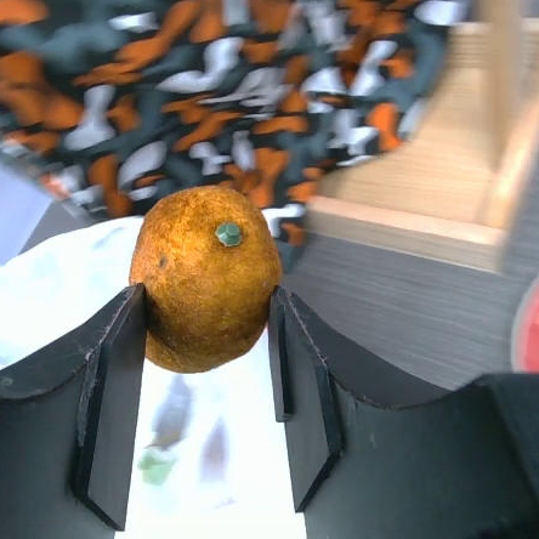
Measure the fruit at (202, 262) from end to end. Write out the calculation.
Real span ≈ 5.4 cm
Endpoints: (186, 189), (225, 362)
Span in pixels = √((225 - 186)² + (362 - 189)²) = 177 px
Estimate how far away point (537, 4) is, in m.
0.50
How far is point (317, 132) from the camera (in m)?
0.45
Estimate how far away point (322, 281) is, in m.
0.47
